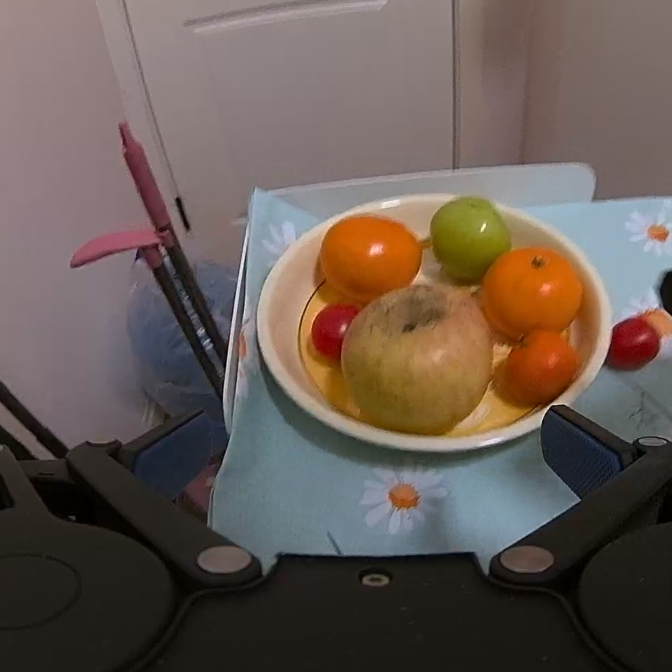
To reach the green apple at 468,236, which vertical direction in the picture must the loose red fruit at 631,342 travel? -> up
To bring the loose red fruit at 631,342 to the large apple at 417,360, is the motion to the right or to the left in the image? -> left
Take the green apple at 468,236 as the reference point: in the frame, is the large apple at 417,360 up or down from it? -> down
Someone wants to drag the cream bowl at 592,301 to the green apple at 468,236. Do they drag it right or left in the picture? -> left
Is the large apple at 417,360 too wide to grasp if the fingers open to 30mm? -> yep
